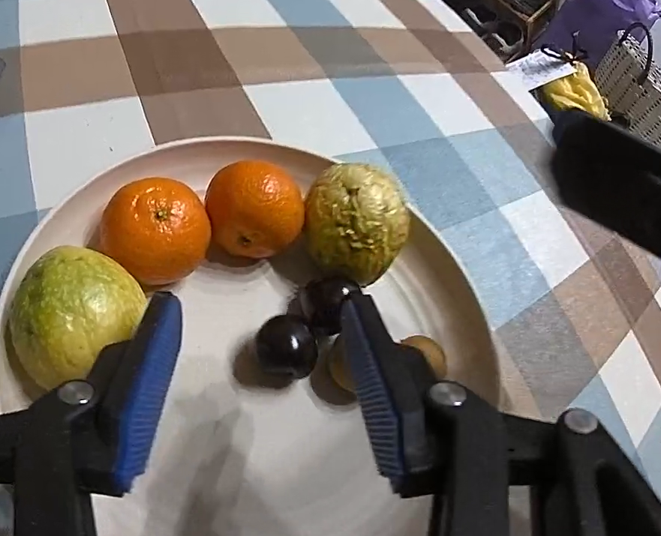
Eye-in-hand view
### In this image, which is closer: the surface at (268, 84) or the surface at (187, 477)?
The surface at (187, 477).

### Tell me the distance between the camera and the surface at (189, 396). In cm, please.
Roughly 16.3cm.

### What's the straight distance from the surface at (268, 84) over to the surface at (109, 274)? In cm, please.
Roughly 18.5cm.

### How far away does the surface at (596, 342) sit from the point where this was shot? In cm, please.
Roughly 26.6cm.

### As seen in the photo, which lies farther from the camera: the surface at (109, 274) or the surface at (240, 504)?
The surface at (240, 504).

